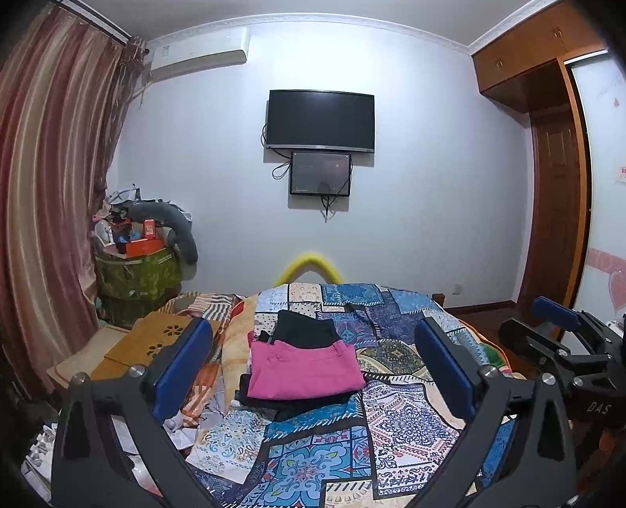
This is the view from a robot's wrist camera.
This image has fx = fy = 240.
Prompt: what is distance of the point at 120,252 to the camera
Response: about 121cm

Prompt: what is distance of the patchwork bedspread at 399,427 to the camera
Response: about 32cm

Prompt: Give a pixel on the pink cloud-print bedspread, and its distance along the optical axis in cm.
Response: No pink cloud-print bedspread in view, so I can't say.

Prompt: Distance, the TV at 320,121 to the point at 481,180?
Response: about 142cm

